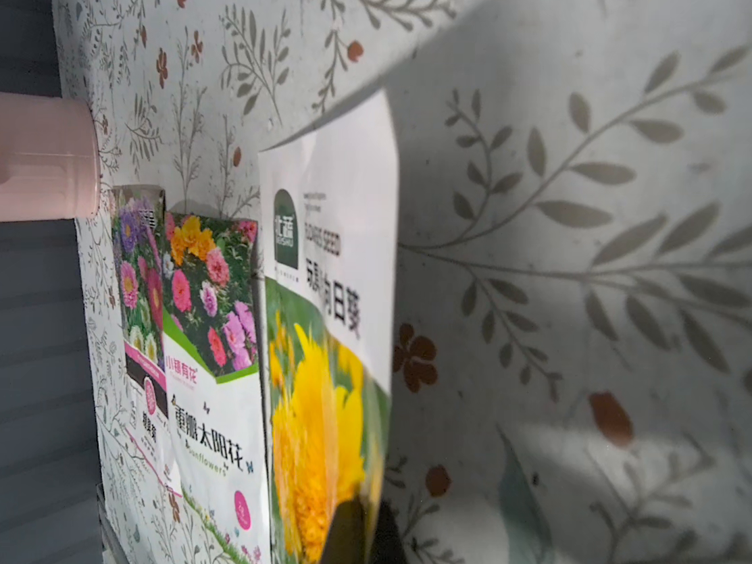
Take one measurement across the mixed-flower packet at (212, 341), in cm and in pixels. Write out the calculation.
Real span: about 15.3 cm
Edge pixels: (206, 218), (222, 546)
Span in pixels = sqrt((222 - 206)^2 + (546 - 218)^2) = 328 px
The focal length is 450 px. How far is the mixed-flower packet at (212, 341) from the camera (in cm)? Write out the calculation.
Depth = focal length * real span / span in pixels = 450 * 15.3 / 328 = 21.0 cm
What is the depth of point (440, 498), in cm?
11.4
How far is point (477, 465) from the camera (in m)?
0.104
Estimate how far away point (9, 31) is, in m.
0.448
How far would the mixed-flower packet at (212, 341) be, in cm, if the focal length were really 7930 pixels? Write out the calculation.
Depth = focal length * real span / span in pixels = 7930 * 15.3 / 328 = 369.9 cm
